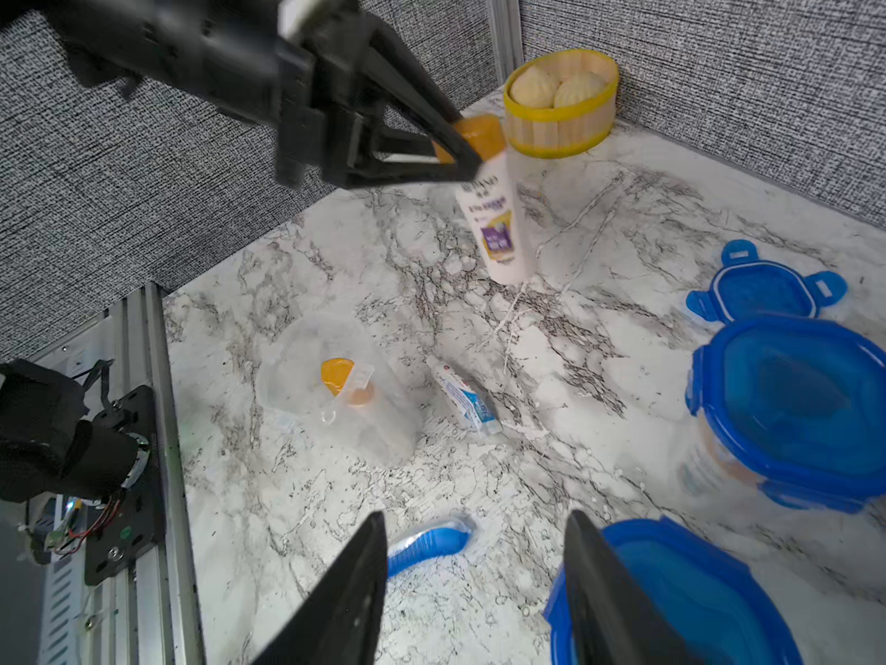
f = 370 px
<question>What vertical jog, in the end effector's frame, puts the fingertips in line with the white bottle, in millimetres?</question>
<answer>up 34</answer>
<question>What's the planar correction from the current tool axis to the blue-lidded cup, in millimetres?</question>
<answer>right 80; down 70</answer>
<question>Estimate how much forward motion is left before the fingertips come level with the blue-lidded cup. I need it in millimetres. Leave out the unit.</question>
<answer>26</answer>
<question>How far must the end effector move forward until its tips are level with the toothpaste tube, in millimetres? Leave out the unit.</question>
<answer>229</answer>
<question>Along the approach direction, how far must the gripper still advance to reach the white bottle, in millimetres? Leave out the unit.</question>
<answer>176</answer>
